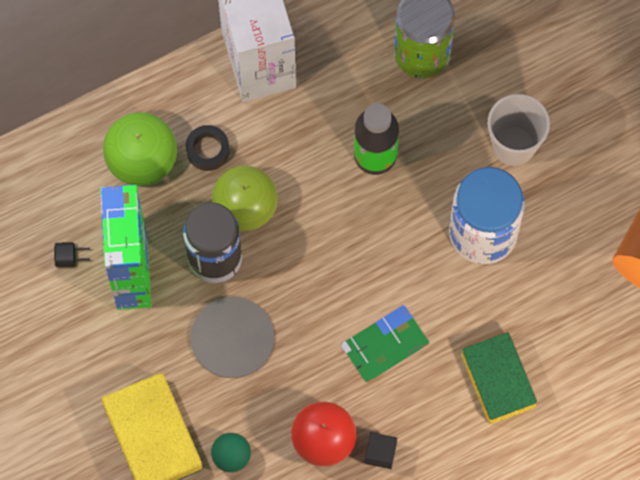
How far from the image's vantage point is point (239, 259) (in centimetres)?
301.6

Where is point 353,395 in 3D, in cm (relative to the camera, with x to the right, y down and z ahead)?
(3.7, 17.4, 300.3)

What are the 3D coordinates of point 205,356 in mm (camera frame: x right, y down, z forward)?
(-128, 131, 3012)

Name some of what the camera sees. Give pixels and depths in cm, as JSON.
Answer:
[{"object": "ball", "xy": [231, 452], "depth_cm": 294.0}, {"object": "jar", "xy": [486, 215], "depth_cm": 292.8}]

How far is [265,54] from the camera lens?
297.9 cm

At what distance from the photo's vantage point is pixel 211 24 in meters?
3.763

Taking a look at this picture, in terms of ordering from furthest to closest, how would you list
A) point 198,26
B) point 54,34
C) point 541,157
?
point 198,26, point 54,34, point 541,157

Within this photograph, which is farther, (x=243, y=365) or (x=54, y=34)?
(x=54, y=34)

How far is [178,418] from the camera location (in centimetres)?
296.5

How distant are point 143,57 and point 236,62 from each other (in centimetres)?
74.6

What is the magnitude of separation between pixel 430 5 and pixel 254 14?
202 mm

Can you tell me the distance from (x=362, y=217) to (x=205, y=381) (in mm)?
261

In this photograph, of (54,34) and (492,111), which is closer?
(492,111)

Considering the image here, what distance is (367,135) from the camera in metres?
2.979

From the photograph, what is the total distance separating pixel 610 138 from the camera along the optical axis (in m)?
3.090

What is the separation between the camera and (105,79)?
3751 millimetres

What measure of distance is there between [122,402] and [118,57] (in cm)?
85.0

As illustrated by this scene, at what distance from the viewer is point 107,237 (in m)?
2.872
